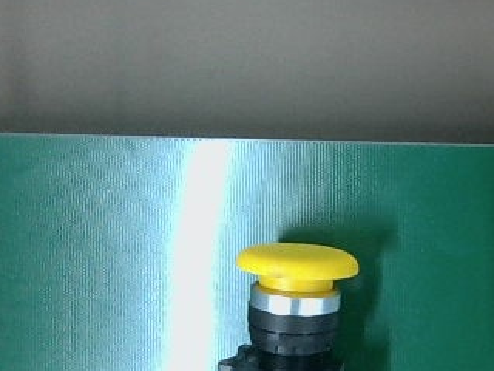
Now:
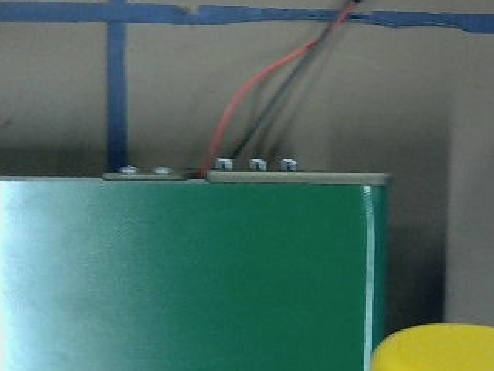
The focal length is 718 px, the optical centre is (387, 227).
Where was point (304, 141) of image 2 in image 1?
out of view
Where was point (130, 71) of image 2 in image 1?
out of view
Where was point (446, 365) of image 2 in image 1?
moved
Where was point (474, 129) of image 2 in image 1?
out of view
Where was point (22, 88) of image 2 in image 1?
out of view
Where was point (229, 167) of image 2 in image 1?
out of view
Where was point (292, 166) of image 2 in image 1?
out of view
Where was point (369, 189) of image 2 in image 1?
out of view
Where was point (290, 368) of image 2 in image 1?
out of view
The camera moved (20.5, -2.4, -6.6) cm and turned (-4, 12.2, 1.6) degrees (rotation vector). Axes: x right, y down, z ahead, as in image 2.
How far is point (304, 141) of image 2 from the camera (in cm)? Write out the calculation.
In image 1: out of view, so can't triangulate
Estimated depth ≈ 38.4 cm
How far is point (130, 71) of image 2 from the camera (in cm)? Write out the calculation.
In image 1: out of view, so can't triangulate
Estimated depth ≈ 37.4 cm
